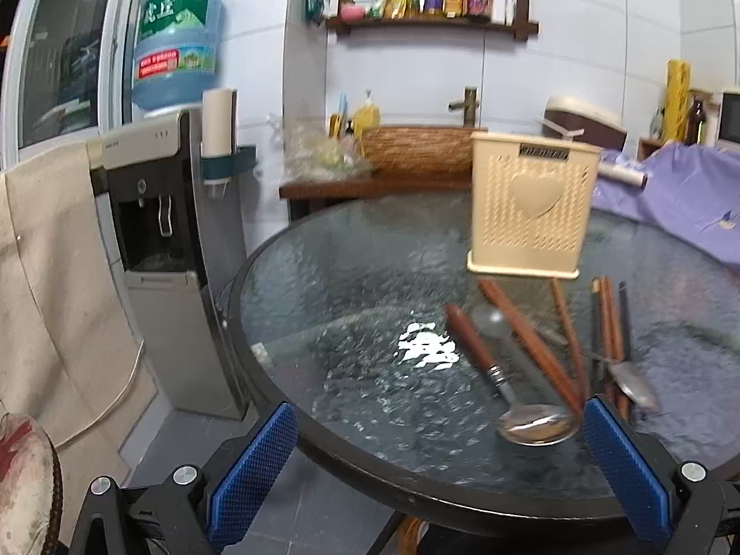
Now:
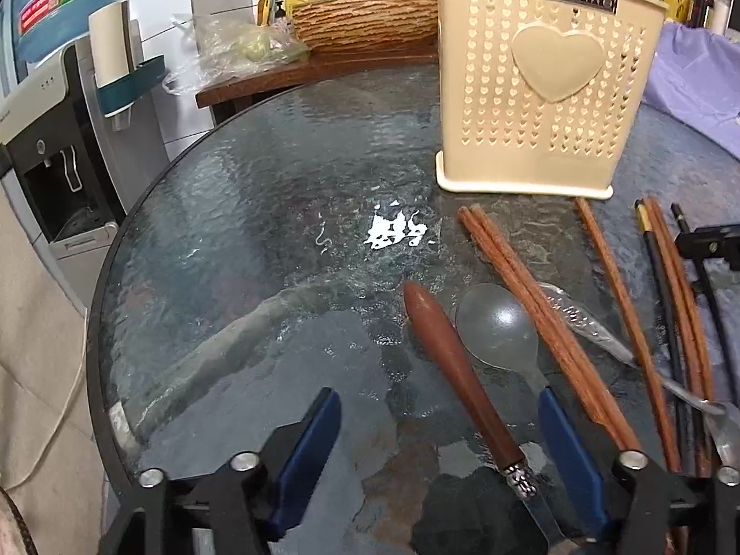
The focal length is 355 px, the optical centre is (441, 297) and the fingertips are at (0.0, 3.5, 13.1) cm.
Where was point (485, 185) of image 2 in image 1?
[496, 269]
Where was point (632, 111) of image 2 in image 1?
[586, 221]
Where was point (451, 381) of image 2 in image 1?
[465, 341]
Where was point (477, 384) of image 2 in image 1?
[479, 340]
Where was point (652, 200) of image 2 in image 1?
[606, 278]
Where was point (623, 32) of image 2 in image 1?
[572, 172]
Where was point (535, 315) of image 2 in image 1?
[512, 319]
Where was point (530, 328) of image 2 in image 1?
[509, 323]
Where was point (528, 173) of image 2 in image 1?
[522, 262]
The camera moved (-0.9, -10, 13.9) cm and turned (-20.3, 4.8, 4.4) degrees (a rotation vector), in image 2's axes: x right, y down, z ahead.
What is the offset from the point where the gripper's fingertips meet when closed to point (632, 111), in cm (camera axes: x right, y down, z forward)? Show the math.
Match in image 1: (586, 221)
Lens distortion: too large to triangulate
Depth ≈ 18.8 cm
Right of the camera ≈ 12.7 cm
Down from the camera ≈ -12.4 cm
Offset = (right, down, depth) − fingertips = (12.7, -12.4, 18.8) − (0.0, 3.5, 13.1) = (12.7, -15.9, 5.7) cm
Would closing now pinch that exact spot? no
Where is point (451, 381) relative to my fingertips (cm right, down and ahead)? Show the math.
Match in image 1: (465, 341)
Lens distortion: small
Corrected for the turn = (465, 341) rotated by (20.3, -4.8, -4.4) degrees = (434, 213)
Disparity in y = 213 − 381 = -168 px
Pixels from centre = 213 − 297 = -84 px
Depth = (focal length × move down − pixels from centre × move ahead) / disparity = (355 × (-10) − (-84) × 13.9) / (-168) = (-3550 − (-1167.6)) / (-168) = -2382.4 / (-168) = 14.2 cm
Right of the camera = (x − centre x) × depth / focal length = (451 − 441) × 14.2 / 355 = 0.4 cm
Down from the camera = (y − centre y) × depth / focal length = (381 − 297) × 14.2 / 355 = 3.4 cm
Offset = (right, down, depth) − fingertips = (0.4, 3.4, 14.2) − (0.0, 3.5, 13.1) = (0.4, -0.1, 1.1) cm
Would closing now pinch that exact spot? maybe
